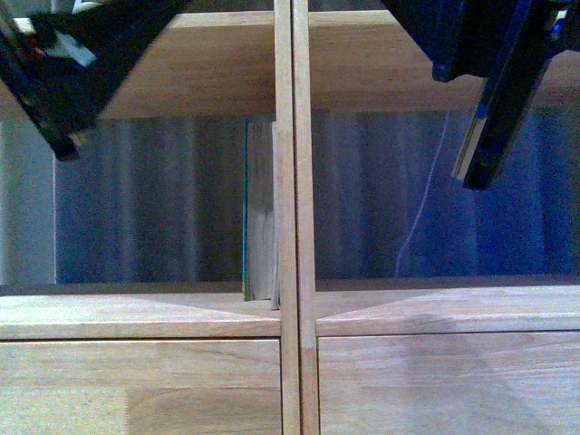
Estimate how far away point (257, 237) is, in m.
0.497
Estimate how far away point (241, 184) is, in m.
0.499
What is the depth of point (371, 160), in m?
0.745
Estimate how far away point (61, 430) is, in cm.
38.5
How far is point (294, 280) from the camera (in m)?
0.394
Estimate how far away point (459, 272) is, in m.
0.764
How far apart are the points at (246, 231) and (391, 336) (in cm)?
23.1
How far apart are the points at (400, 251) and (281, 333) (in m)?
0.437
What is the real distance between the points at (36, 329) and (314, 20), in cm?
46.5
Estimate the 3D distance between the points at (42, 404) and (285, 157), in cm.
38.0
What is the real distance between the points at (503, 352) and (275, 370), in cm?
24.8
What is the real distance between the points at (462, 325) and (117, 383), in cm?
38.0
